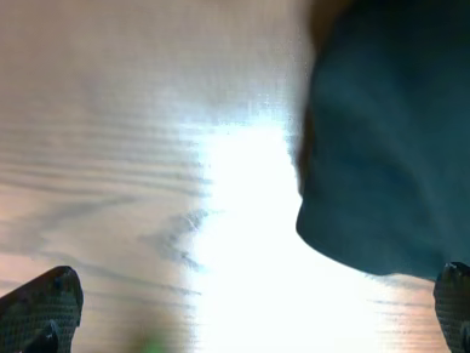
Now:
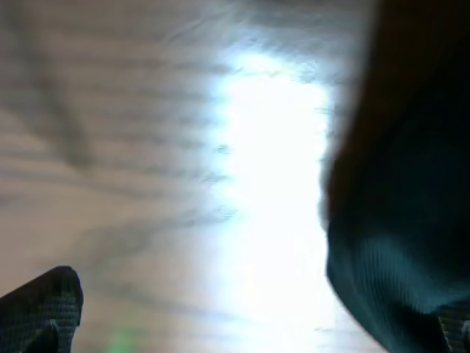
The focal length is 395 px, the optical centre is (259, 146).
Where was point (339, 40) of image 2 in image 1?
[281, 124]
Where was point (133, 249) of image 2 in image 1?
[191, 228]
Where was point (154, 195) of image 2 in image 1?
[205, 195]
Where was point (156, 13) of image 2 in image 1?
[214, 115]
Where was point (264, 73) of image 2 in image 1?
[254, 137]
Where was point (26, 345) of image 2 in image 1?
on the gripper
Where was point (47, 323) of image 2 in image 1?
on the gripper
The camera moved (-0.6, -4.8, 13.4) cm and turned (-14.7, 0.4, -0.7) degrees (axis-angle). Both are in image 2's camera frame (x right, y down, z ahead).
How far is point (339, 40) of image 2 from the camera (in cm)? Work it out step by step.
Match in image 1: (281, 124)
Lens distortion: small
With the camera's turn undone = (281, 124) rotated by (14.7, -0.4, 0.7) degrees = (280, 19)
Shift in x = 280 - 339 = -59 px
Pixels from centre = 280 - 259 = 21 px
Depth = (focal length * move right - pixels from centre * move ahead) / shift = (395 * (-0.6) - 21 * 13.4) / (-59) = (-237 - 281.4) / (-59) = -518.4 / (-59) = 8.8 cm
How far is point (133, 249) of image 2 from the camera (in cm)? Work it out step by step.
Match in image 1: (191, 228)
Lens distortion: small
With the camera's turn undone = (191, 228) rotated by (14.7, -0.4, 0.7) degrees = (189, 125)
Shift in y = 125 - 249 = -124 px
Pixels from centre = 125 - 146 = -21 px
Depth = (focal length * move down - pixels from centre * move ahead) / shift = (395 * (-4.8) - (-21) * 13.4) / (-124) = (-1896 - (-281.4)) / (-124) = -1614.6 / (-124) = 13.0 cm
